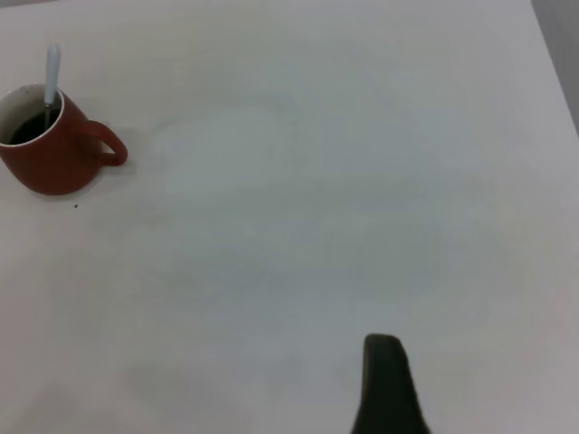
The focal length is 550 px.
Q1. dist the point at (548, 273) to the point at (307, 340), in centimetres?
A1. roughly 22.6 cm

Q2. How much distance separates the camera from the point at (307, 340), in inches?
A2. Looks like 19.4 in.

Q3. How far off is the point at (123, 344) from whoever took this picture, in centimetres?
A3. Somewhere near 50.9 cm.

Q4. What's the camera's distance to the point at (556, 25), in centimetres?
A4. Close to 75.2 cm.

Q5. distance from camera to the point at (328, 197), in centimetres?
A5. That's 56.3 cm.

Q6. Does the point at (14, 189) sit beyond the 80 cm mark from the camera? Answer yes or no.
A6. No.

